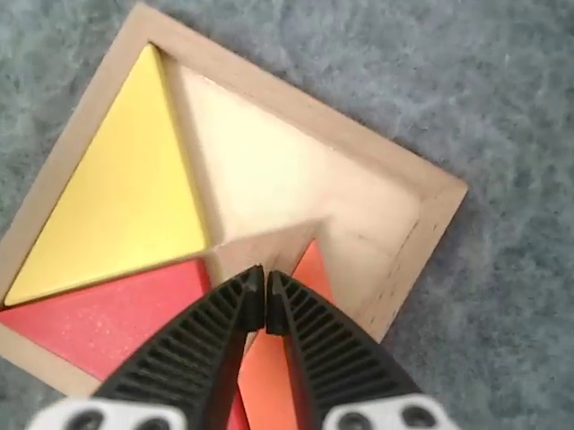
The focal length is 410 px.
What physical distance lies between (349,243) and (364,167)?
0.026 meters

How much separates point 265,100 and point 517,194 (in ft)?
0.292

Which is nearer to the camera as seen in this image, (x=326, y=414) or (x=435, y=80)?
(x=326, y=414)

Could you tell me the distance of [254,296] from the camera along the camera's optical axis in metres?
0.113

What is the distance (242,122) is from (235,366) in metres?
0.079

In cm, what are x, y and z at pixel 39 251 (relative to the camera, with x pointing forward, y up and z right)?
(13.8, -1.4, -8.2)

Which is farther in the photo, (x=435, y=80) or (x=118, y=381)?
(x=435, y=80)

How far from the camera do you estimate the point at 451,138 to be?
13.7cm

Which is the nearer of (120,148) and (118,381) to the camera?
(118,381)

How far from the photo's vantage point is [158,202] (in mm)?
134

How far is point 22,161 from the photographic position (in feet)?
0.480

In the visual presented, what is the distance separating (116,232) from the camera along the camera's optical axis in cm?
13.5

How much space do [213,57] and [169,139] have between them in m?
0.031

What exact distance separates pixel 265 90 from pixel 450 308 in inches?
3.74

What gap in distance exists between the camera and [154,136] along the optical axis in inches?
5.33

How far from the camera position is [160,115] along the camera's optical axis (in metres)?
0.135

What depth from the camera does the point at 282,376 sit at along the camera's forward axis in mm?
127

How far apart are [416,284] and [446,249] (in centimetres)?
1.5

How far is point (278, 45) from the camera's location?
14.2 cm

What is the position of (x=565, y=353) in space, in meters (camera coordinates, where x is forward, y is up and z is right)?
(0.134, -0.047, 0.093)

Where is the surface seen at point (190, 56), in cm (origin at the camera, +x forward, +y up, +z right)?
(13.7, 5.2, -3.1)
